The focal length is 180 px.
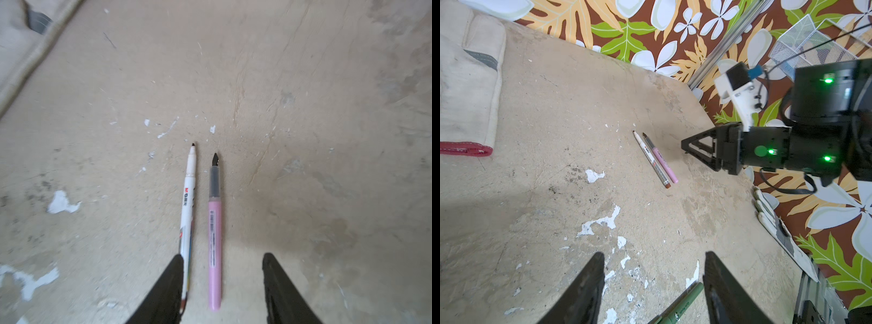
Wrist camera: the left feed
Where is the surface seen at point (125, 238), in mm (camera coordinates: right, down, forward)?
(-83, 66, 170)

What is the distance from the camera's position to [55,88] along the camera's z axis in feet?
0.707

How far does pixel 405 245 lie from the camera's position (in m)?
0.152

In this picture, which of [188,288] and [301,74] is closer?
[188,288]

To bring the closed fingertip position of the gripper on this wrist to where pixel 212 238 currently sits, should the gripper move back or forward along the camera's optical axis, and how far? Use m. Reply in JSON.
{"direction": "forward", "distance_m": 0.062}

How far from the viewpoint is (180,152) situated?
0.187m

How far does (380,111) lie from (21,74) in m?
0.395

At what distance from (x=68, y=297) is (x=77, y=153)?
0.404 ft

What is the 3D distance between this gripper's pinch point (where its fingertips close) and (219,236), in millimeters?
63

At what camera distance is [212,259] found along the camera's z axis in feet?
0.502

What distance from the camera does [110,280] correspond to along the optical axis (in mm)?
163

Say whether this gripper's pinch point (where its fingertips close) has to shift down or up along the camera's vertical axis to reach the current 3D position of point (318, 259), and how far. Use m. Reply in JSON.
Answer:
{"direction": "down", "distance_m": 0.028}

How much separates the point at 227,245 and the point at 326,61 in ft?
0.697

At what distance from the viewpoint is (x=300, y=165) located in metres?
0.175

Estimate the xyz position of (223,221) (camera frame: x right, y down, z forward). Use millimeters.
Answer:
(7, 51, 167)

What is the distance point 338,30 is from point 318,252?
0.761ft

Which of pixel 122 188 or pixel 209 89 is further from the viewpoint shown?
pixel 209 89

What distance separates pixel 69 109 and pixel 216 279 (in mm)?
226

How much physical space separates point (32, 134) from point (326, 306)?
32.6 centimetres

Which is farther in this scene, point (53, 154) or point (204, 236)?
point (53, 154)

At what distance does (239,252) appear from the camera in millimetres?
160

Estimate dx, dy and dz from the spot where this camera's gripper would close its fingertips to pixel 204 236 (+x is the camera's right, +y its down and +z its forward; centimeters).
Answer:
(-1.4, 1.3, 7.0)

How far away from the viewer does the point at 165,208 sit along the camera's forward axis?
0.174 m

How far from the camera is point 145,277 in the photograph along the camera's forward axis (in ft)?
0.529

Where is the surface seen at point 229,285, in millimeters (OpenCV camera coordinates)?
(12, 98, 155)
